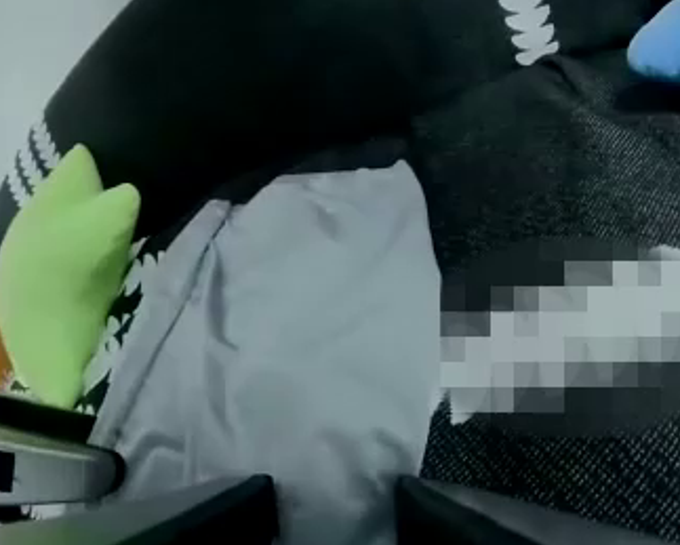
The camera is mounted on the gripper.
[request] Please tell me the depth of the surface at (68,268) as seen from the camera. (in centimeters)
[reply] 25.3 centimeters
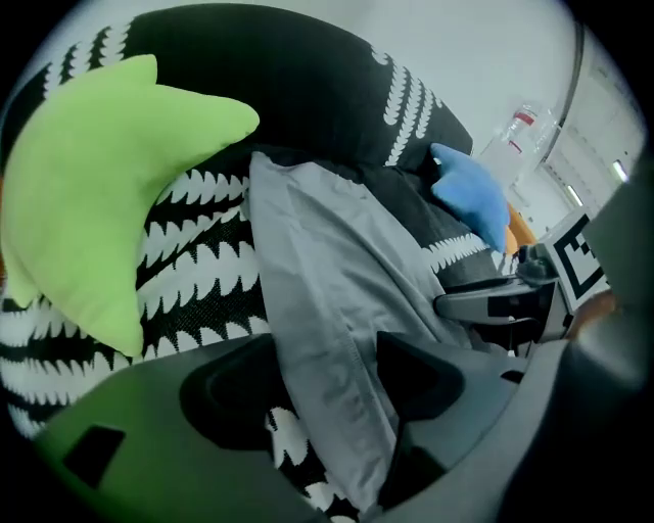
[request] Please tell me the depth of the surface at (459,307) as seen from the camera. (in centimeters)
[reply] 12.5 centimeters
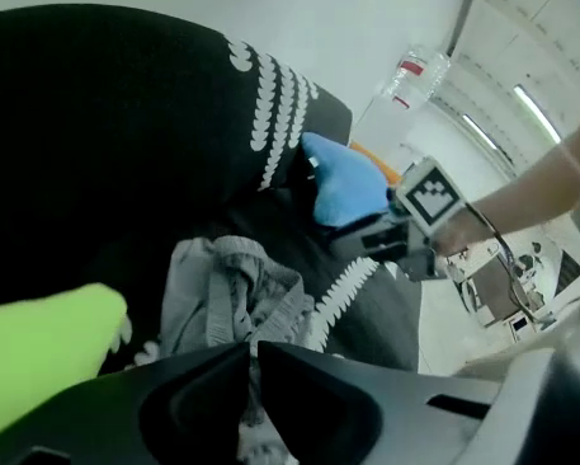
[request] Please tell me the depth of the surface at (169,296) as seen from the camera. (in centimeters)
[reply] 18.8 centimeters
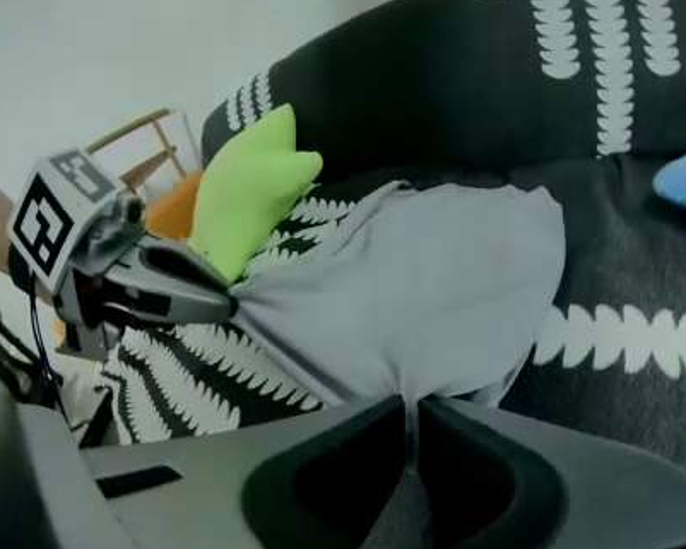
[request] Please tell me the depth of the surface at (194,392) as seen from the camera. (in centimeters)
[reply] 25.8 centimeters
